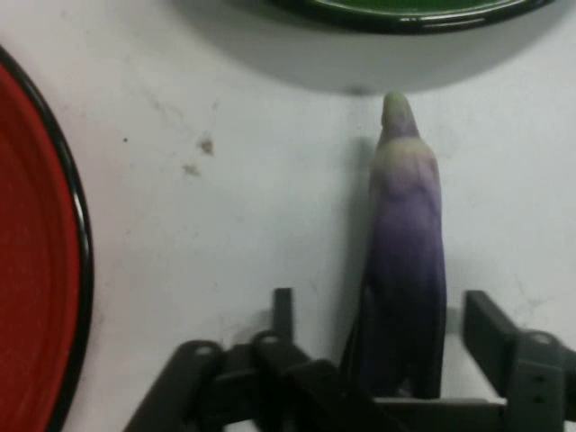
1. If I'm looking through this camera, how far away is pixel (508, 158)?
Looks like 0.221 metres.
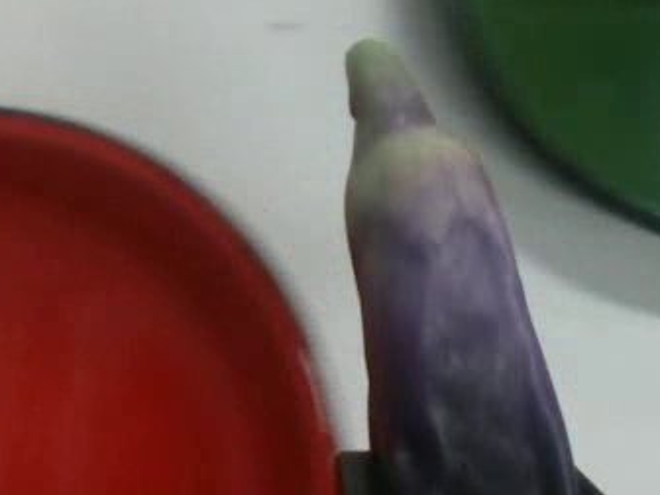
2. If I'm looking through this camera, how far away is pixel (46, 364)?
Looks like 0.361 metres.
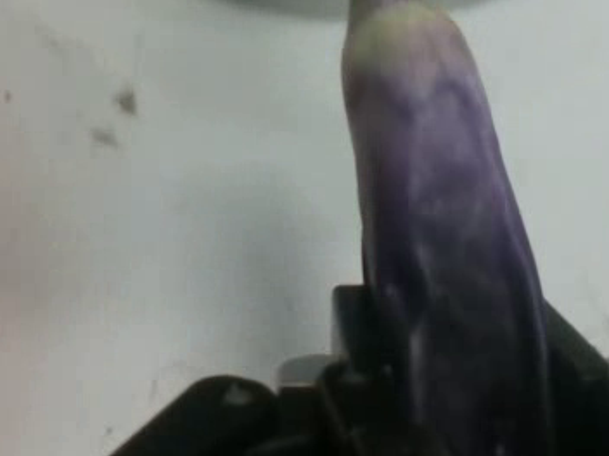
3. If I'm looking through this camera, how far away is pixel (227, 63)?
Looks like 0.291 metres.
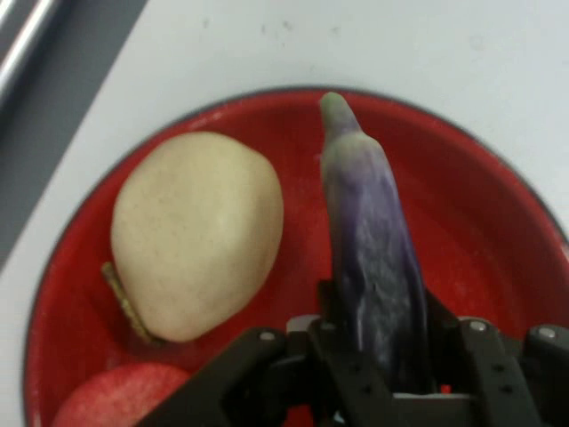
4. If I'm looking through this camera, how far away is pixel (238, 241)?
Looks like 0.214 metres.
